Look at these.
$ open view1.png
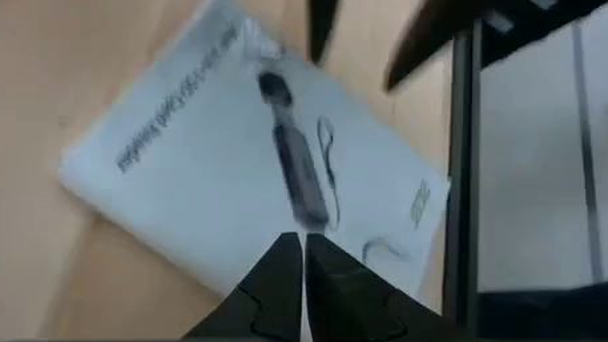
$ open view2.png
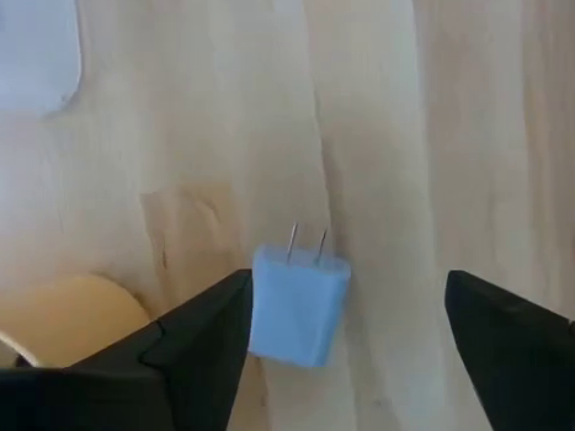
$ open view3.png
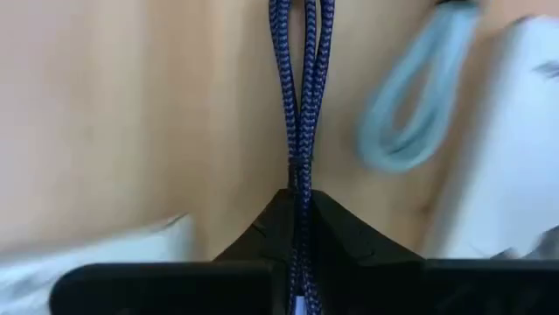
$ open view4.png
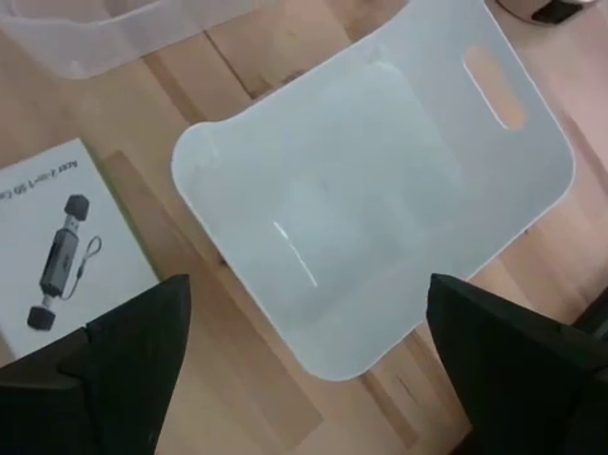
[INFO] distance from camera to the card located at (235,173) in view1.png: 14.7 cm
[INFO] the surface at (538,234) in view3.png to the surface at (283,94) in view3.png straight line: 9.8 cm
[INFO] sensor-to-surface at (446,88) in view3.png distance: 10.1 cm
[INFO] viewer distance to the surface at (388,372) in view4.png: 28.8 cm
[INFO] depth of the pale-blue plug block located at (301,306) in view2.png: 16.9 cm
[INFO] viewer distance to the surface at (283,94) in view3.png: 10.4 cm
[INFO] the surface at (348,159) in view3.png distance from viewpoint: 11.0 cm
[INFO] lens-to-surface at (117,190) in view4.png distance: 24.3 cm
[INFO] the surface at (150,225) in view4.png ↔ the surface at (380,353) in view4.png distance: 15.2 cm
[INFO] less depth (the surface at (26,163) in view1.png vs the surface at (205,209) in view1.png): the surface at (26,163) in view1.png
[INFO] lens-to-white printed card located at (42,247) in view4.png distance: 21.6 cm
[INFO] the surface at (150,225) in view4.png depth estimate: 24.7 cm
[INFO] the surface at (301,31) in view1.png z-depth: 18.1 cm
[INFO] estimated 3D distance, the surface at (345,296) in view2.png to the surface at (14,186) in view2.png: 16.5 cm
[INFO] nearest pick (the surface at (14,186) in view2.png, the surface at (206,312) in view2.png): the surface at (206,312) in view2.png
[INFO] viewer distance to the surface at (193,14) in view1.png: 15.7 cm
